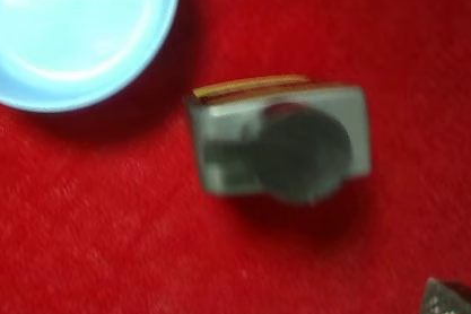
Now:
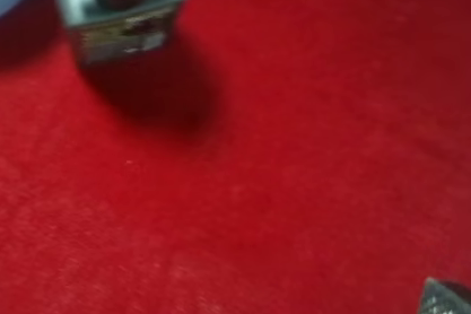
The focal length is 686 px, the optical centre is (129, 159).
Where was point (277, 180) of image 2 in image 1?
out of view
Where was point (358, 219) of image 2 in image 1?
out of view
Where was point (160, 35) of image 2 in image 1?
hidden
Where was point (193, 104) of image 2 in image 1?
[334, 212]
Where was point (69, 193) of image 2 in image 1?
[169, 299]
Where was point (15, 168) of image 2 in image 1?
[108, 263]
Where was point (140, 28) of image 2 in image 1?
hidden
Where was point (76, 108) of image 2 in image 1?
[187, 201]
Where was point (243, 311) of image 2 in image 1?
out of view
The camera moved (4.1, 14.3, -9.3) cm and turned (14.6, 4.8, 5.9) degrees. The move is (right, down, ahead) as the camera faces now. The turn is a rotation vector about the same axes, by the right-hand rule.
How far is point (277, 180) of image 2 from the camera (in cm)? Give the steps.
Match in image 1: out of view, so can't triangulate
Estimated depth ≈ 43.4 cm
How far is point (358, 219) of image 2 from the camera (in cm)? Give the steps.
Match in image 1: out of view, so can't triangulate
Estimated depth ≈ 43.2 cm
